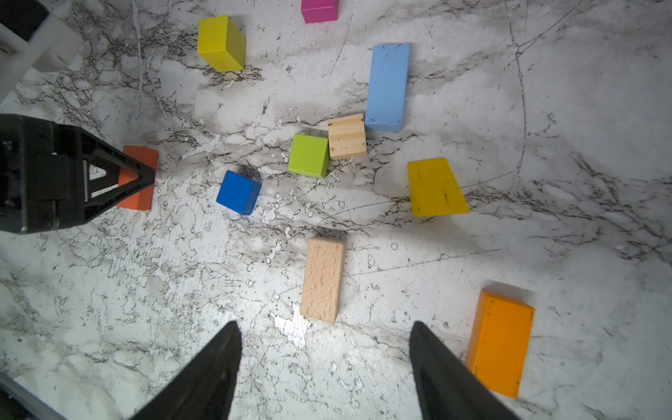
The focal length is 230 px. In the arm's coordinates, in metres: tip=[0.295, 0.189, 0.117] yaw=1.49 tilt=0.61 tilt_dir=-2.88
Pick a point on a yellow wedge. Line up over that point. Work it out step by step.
Yellow wedge: at (436, 187)
Where the gripper would land: (353, 279)
Error right in the image ~ 0.061 m
Error up in the image ~ 0.066 m
Image right, in the arm's axes = (cos(yaw), sin(yaw)) = (cos(1.49), sin(1.49)) = (0.081, 0.997)
Image up, in the arm's axes = (-sin(yaw), cos(yaw)) = (-0.997, 0.081)
Move = error right * image right + error up * image up = 0.061 * (0.081, 0.997) + 0.066 * (-0.997, 0.081) = (-0.061, 0.066) m
Goal = tip + move = (0.295, 0.189) + (-0.061, 0.066) = (0.234, 0.255) m
Length of the move = sqrt((-0.061)**2 + 0.066**2) = 0.090 m
Lined up to begin with (within 0.02 m)? 0.090 >= 0.02, so no
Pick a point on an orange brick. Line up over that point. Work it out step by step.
Orange brick: at (499, 343)
Where the gripper would land: (353, 279)
Error right in the image ~ 0.100 m
Error up in the image ~ -0.033 m
Image right, in the arm's axes = (cos(yaw), sin(yaw)) = (cos(1.49), sin(1.49)) = (0.081, 0.997)
Image up, in the arm's axes = (-sin(yaw), cos(yaw)) = (-0.997, 0.081)
Move = error right * image right + error up * image up = 0.100 * (0.081, 0.997) + (-0.033) * (-0.997, 0.081) = (0.041, 0.097) m
Goal = tip + move = (0.295, 0.189) + (0.041, 0.097) = (0.336, 0.286) m
Length of the move = sqrt(0.041**2 + 0.097**2) = 0.105 m
Lined up to begin with (within 0.02 m)? 0.105 >= 0.02, so no
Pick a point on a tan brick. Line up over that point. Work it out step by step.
Tan brick: at (323, 280)
Where the gripper would land: (353, 279)
Error right in the image ~ -0.022 m
Error up in the image ~ 0.001 m
Image right, in the arm's axes = (cos(yaw), sin(yaw)) = (cos(1.49), sin(1.49)) = (0.081, 0.997)
Image up, in the arm's axes = (-sin(yaw), cos(yaw)) = (-0.997, 0.081)
Move = error right * image right + error up * image up = -0.022 * (0.081, 0.997) + 0.001 * (-0.997, 0.081) = (-0.003, -0.022) m
Goal = tip + move = (0.295, 0.189) + (-0.003, -0.022) = (0.292, 0.167) m
Length of the move = sqrt((-0.003)**2 + (-0.022)**2) = 0.022 m
Lined up to begin with (within 0.02 m)? 0.022 >= 0.02, so no
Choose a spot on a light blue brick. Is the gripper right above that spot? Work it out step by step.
Light blue brick: at (387, 86)
Where the gripper would land: (353, 279)
Error right in the image ~ 0.032 m
Error up in the image ~ 0.143 m
Image right, in the arm's axes = (cos(yaw), sin(yaw)) = (cos(1.49), sin(1.49)) = (0.081, 0.997)
Image up, in the arm's axes = (-sin(yaw), cos(yaw)) = (-0.997, 0.081)
Move = error right * image right + error up * image up = 0.032 * (0.081, 0.997) + 0.143 * (-0.997, 0.081) = (-0.140, 0.043) m
Goal = tip + move = (0.295, 0.189) + (-0.140, 0.043) = (0.155, 0.232) m
Length of the move = sqrt((-0.140)**2 + 0.043**2) = 0.146 m
Lined up (within 0.02 m)? 0.146 >= 0.02, so no
